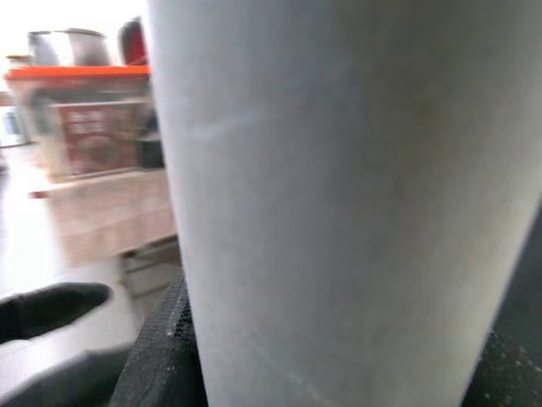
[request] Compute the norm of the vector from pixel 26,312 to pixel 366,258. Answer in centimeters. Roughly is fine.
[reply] roughly 25 centimeters
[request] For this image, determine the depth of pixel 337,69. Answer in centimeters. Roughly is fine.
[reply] I'd say 4 centimeters.
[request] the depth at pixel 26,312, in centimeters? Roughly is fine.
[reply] 22 centimeters from the camera.
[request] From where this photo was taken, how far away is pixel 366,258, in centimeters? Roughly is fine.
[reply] It's roughly 5 centimeters from the lens.
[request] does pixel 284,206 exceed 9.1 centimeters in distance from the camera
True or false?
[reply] False
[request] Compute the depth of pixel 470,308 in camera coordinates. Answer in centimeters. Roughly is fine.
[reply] 6 centimeters from the camera.
